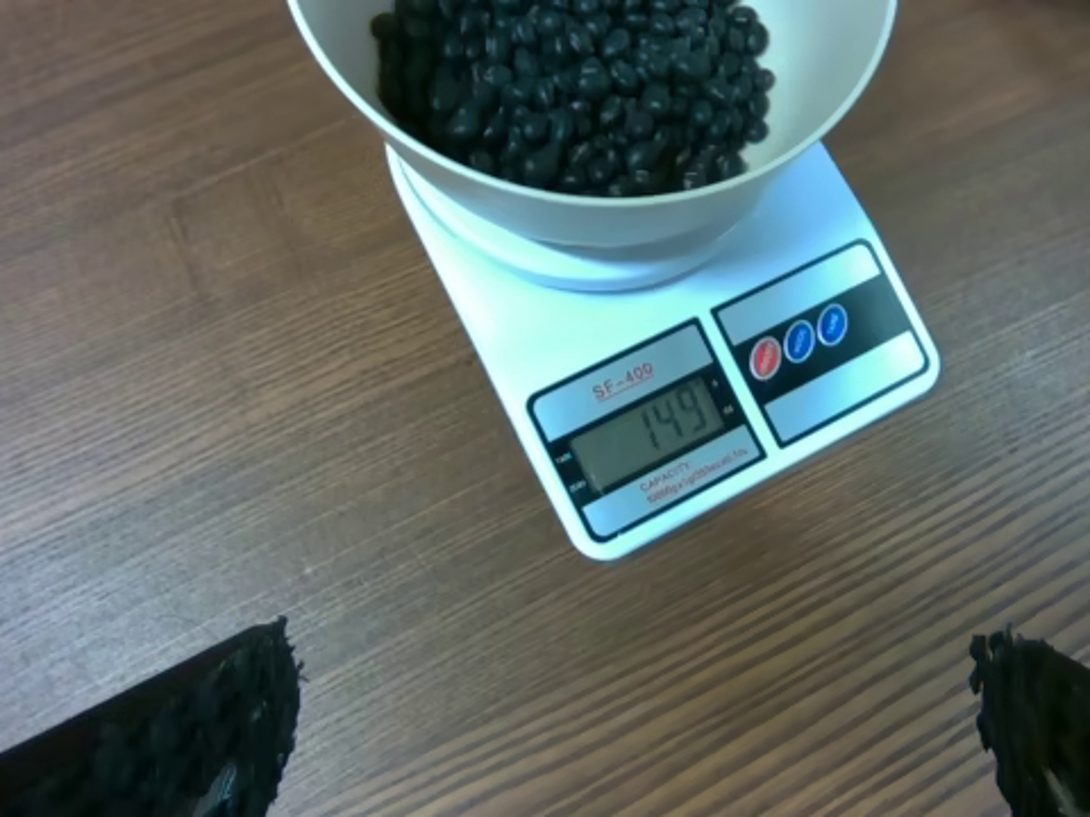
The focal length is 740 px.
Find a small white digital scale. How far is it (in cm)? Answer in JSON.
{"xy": [682, 384], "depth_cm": 25.7}
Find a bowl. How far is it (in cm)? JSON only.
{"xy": [827, 35], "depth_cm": 23.3}
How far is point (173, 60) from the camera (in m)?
0.28
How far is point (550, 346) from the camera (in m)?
0.25
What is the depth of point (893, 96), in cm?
31.7
